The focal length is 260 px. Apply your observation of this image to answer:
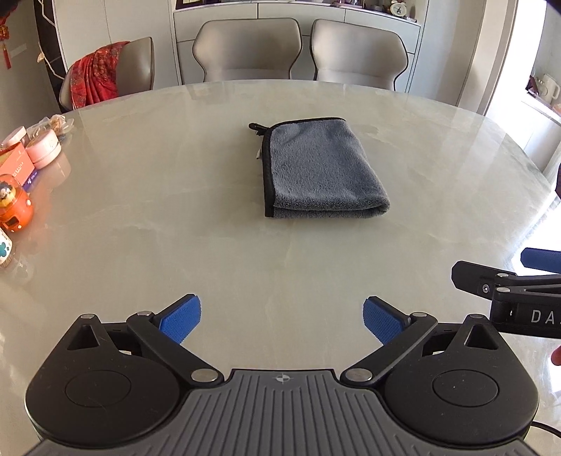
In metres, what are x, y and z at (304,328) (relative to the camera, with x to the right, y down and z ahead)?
(0.018, 0.077, 0.211)

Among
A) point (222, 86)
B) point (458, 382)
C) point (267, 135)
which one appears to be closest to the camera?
point (458, 382)

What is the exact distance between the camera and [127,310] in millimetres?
210

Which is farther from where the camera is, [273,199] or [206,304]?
[273,199]

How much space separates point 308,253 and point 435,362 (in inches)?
7.93

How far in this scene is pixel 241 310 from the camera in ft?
0.718

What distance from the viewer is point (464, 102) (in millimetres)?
1123

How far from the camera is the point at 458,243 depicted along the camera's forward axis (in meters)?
0.272

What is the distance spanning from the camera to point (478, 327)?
0.226 ft

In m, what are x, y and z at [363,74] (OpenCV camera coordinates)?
(0.361, -0.726, 0.977)

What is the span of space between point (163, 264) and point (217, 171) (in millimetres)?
148

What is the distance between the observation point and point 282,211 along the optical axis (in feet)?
0.917

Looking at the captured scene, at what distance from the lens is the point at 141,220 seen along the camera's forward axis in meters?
0.278

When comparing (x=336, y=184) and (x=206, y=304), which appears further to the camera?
(x=336, y=184)

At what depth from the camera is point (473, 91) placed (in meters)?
1.022

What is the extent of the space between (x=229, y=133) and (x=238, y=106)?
10.9 centimetres

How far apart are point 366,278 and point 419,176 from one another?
20.7 centimetres

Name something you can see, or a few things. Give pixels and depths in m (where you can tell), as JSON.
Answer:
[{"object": "pale marble table", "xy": [140, 210], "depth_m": 0.286}, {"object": "grey towel", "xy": [323, 168], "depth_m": 0.311}, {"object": "orange toy", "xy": [14, 207]}, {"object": "red cloth", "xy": [95, 77], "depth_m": 0.677}]
